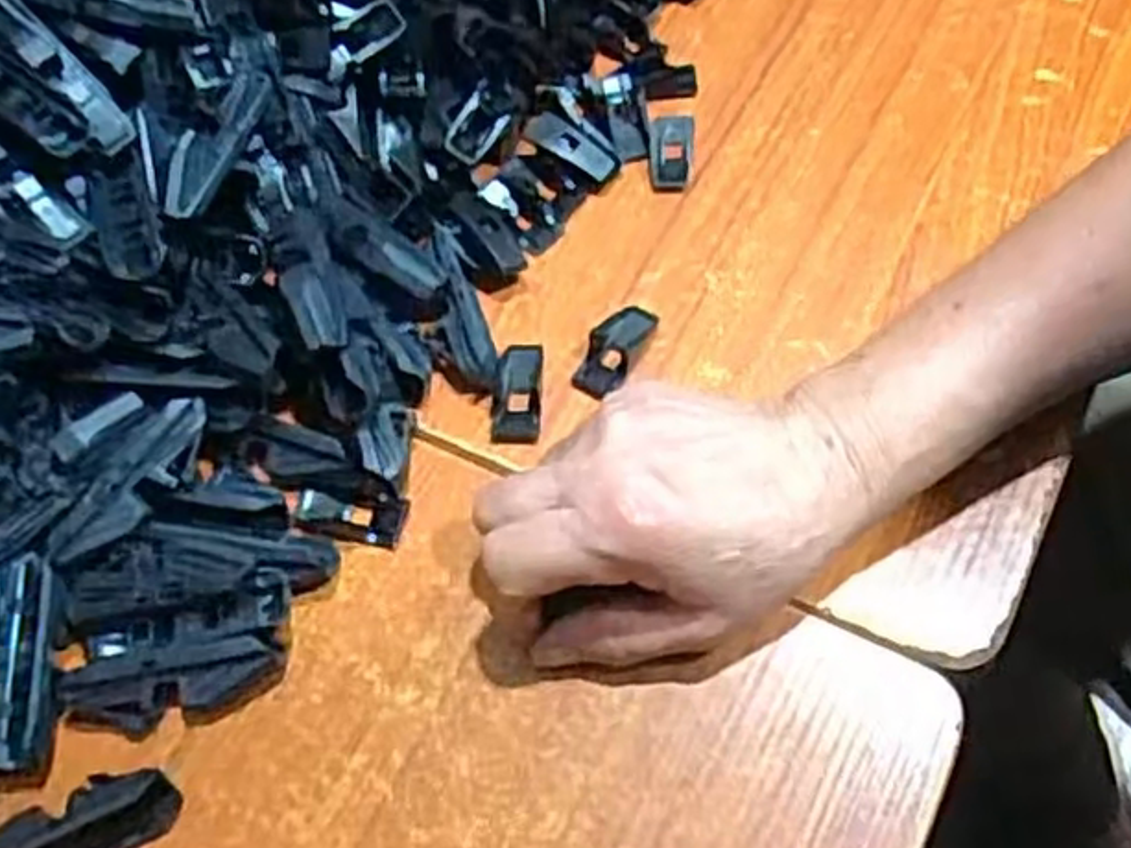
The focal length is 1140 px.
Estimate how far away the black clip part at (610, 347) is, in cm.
45.1
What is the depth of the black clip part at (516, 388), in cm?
44.4
